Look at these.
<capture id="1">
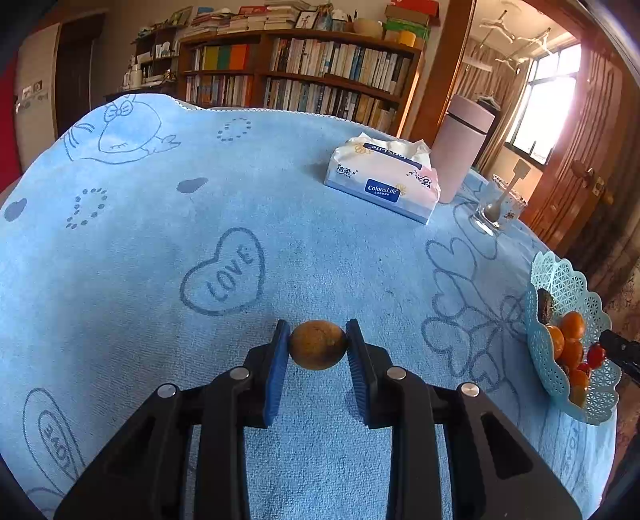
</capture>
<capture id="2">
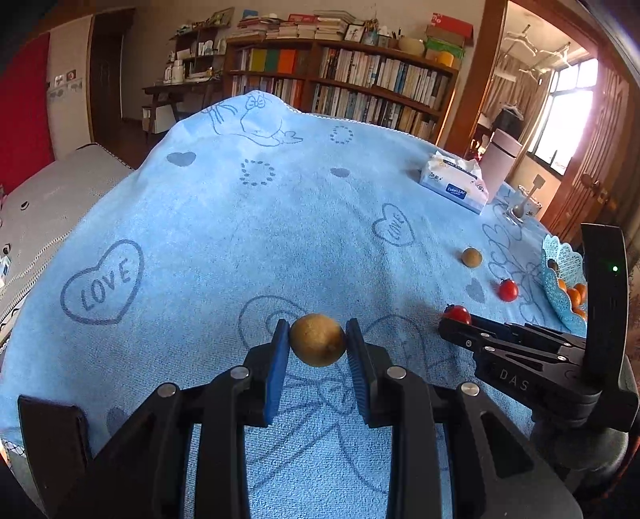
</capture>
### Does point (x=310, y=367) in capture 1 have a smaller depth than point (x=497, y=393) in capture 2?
Yes.

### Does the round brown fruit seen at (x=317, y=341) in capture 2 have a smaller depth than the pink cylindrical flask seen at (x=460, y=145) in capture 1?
Yes.

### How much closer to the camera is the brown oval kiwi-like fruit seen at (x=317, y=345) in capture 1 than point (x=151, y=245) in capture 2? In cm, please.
5.6 centimeters.

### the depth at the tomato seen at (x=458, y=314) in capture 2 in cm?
18.1 centimeters.

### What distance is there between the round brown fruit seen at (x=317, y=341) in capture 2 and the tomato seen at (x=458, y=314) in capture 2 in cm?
14.0 centimeters.

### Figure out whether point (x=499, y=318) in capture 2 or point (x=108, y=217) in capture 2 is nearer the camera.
Point (x=108, y=217) in capture 2.

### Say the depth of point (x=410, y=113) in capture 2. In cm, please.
106.9 centimeters.

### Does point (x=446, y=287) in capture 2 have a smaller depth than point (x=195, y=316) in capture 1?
No.

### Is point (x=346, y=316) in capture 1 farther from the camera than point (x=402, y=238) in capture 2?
No.

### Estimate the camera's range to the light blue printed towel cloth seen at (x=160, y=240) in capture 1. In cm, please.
17.0 centimeters.

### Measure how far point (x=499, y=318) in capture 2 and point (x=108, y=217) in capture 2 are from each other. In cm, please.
40.6 centimeters.

